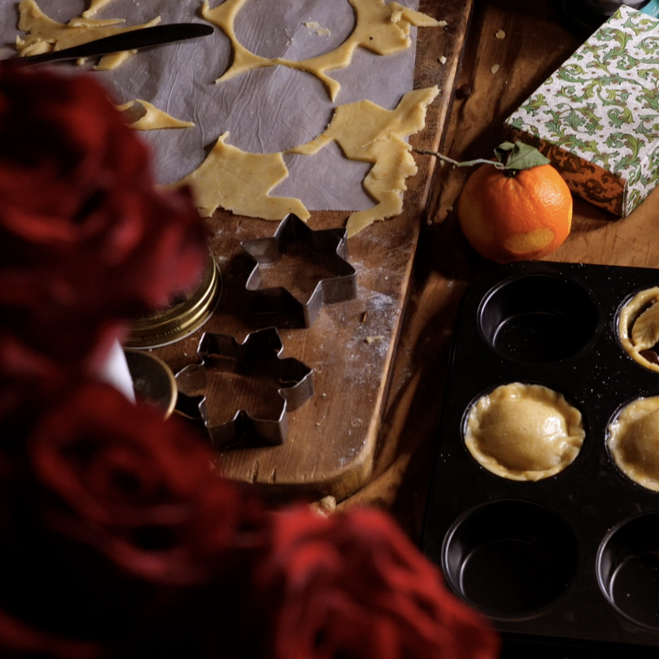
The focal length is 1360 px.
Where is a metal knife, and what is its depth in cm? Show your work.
Position in the image: (123, 41)
Endpoints: (7, 60), (213, 27)
Apparent size = sqrt((213 - 7)^2 + (60 - 27)^2) = 209 px
Physical size: about 14.1 cm
Distance = focal length * physical size / apparent size = 1360 * 14.1 / 209 = 91.8 cm
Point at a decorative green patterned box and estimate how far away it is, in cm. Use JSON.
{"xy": [626, 106], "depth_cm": 87.4}
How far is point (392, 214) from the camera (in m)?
0.838
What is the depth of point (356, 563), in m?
0.362
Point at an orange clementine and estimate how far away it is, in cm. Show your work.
Position in the image: (515, 212)
Endpoints: (459, 213), (570, 211)
Apparent size = sqrt((570 - 459)^2 + (213 - 211)^2) = 111 px
Physical size: about 6.5 cm
Distance = focal length * physical size / apparent size = 1360 * 6.5 / 111 = 79.6 cm
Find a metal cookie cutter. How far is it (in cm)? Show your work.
Position in the image: (243, 390)
Endpoints: (178, 393), (312, 385)
Apparent size = sqrt((312 - 178)^2 + (393 - 385)^2) = 134 px
Physical size: about 7.4 cm
Distance = focal length * physical size / apparent size = 1360 * 7.4 / 134 = 75.1 cm
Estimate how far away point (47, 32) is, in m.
0.952
